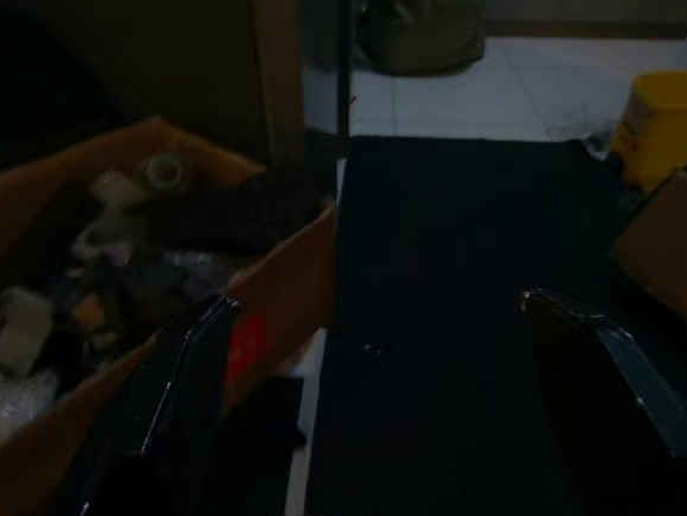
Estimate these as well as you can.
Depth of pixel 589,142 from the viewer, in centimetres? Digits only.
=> 158.0
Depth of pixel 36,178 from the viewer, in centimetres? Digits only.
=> 59.2
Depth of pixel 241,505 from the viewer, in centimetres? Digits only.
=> 84.5
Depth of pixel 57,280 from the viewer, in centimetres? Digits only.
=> 50.1
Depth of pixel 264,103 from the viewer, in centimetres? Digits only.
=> 74.4
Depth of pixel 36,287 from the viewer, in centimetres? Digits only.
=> 49.8
